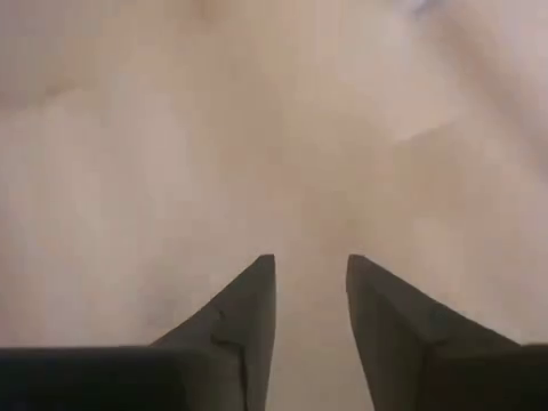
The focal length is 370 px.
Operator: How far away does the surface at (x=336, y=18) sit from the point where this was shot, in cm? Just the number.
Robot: 22.3
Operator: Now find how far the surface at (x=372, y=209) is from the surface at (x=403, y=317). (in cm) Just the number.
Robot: 11.7
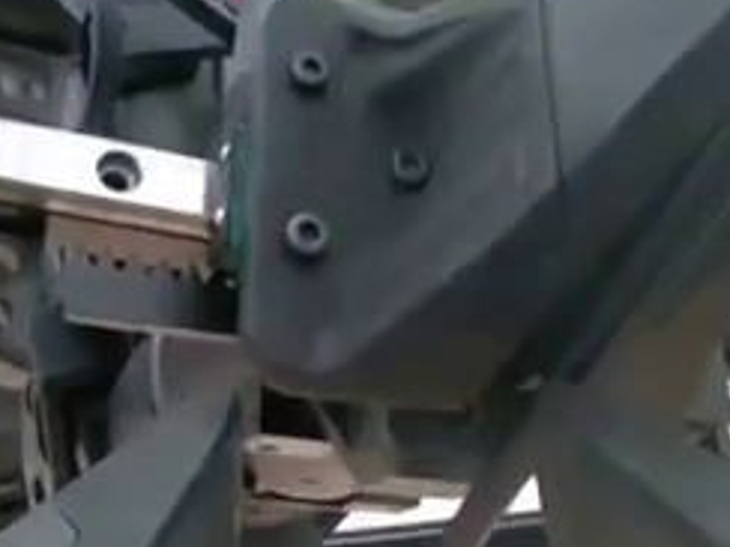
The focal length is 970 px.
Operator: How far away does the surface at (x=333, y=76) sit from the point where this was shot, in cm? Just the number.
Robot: 12.5
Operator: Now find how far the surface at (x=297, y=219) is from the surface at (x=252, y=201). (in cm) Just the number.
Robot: 0.7
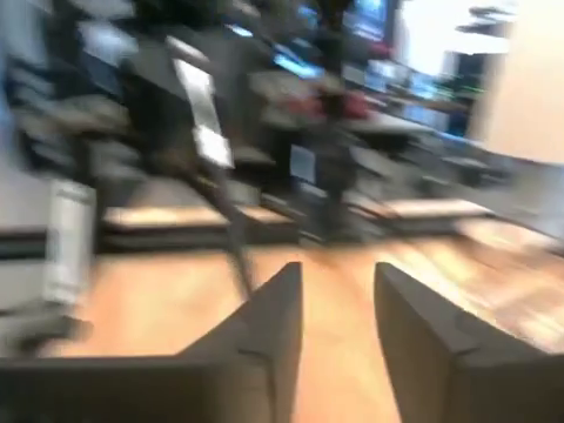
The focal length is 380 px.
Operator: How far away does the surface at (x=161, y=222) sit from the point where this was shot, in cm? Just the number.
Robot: 63.6
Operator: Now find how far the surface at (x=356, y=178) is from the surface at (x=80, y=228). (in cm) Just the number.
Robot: 38.8
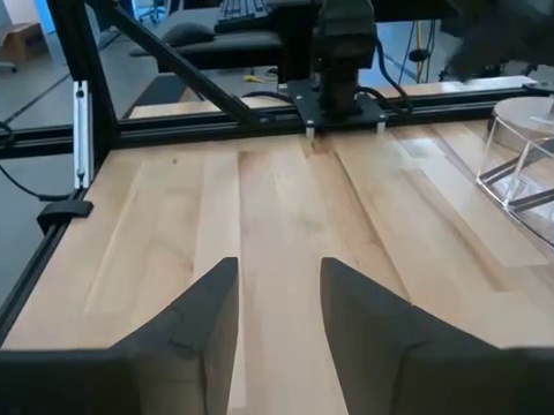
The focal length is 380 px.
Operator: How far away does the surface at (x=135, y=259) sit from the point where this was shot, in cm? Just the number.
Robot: 36.1
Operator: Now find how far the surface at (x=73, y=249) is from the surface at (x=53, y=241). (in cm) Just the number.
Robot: 3.1
